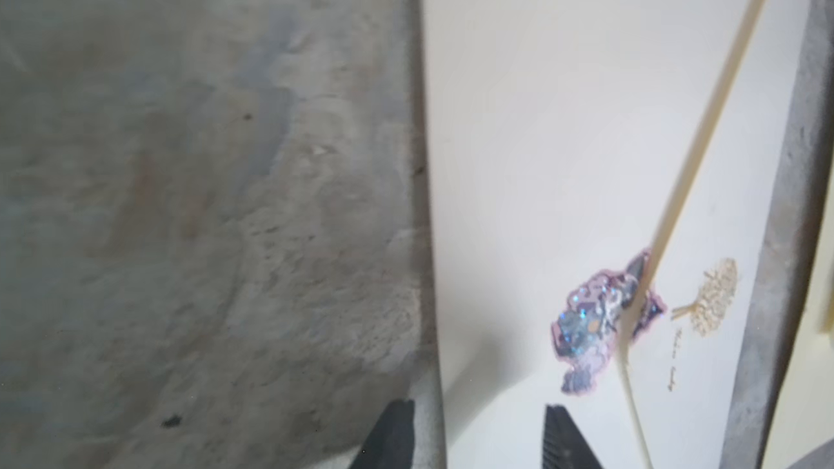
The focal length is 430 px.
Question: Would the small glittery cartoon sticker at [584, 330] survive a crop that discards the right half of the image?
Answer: no

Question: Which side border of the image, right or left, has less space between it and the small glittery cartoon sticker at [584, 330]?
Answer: right

